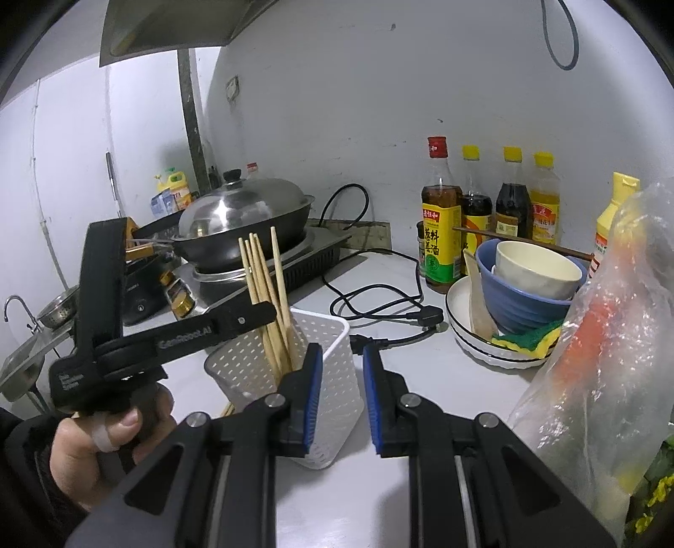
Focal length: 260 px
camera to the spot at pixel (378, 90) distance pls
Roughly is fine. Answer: 0.44 metres, roughly.
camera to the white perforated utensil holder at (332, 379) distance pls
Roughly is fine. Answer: 0.19 metres, roughly.
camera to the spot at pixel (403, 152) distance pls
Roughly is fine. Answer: 0.49 metres, roughly.
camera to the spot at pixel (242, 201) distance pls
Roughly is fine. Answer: 0.43 metres, roughly.
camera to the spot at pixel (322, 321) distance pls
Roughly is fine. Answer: 0.23 metres, roughly.
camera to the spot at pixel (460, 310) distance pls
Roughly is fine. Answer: 0.33 metres, roughly.
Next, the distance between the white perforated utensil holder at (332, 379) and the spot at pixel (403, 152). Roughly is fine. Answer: About 0.48 metres.
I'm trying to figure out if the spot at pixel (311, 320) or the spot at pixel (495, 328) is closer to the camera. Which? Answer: The spot at pixel (311, 320) is the nearer one.
